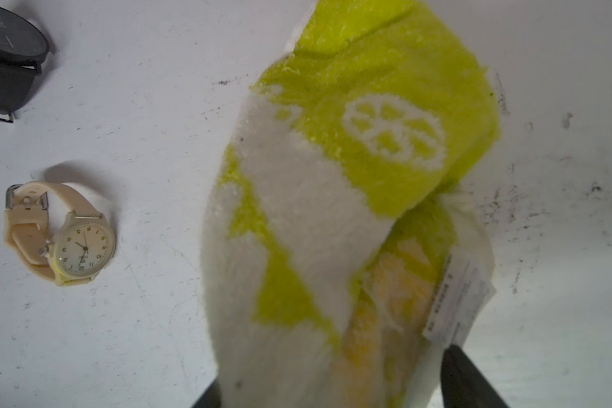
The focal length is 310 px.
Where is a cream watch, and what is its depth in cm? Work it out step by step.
Position in the image: (67, 260)
Endpoints: (8, 189), (98, 271)
Size in pixels = sqrt((98 - 8)^2 + (271 - 189)^2) = 122 px
Physical size: about 7.4 cm
Depth = focal length * physical size / size in pixels = 310 * 7.4 / 122 = 18.8 cm
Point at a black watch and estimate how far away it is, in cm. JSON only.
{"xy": [0, 49], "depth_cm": 17.9}
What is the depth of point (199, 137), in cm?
18.9
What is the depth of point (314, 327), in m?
0.055
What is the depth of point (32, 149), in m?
0.209
